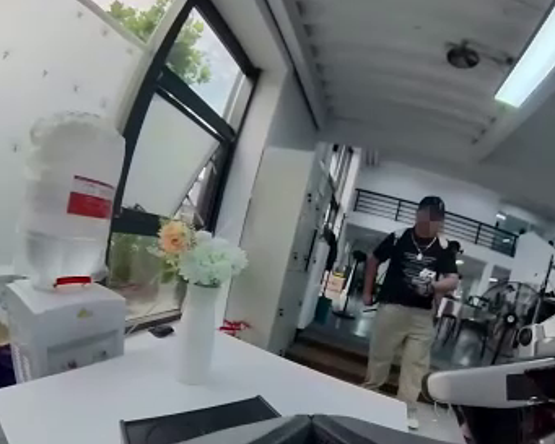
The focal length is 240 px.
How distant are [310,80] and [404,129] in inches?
52.66

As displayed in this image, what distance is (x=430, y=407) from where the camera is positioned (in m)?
1.58

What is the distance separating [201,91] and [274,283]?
1.57 m

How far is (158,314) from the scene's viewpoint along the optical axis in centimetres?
168.4

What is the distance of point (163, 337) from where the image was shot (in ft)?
4.64

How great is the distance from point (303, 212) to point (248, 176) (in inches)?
21.07

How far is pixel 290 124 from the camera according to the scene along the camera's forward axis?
8.062ft

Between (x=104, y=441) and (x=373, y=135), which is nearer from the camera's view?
(x=104, y=441)

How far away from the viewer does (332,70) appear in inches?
94.51

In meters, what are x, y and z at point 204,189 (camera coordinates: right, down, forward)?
(-0.612, -0.285, 2.116)

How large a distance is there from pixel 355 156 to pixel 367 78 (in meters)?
2.48

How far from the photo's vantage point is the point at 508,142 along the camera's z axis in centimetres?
214.3

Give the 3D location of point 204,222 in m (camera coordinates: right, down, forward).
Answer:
(-0.602, -0.013, 2.052)

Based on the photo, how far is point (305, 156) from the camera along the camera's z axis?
6.301 ft

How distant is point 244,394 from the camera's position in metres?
0.48

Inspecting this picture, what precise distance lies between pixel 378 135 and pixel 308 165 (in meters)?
1.64

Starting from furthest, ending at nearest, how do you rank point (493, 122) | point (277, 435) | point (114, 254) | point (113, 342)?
point (493, 122) → point (114, 254) → point (113, 342) → point (277, 435)

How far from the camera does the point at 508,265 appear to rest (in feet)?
10.80

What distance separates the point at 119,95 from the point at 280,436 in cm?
159.4

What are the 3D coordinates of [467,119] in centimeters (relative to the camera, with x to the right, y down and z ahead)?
(192.4, -121.2, 219.5)

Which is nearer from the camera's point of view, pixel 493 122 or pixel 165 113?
pixel 165 113

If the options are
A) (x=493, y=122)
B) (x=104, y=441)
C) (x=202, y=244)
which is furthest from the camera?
(x=493, y=122)

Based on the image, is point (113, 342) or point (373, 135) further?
point (373, 135)
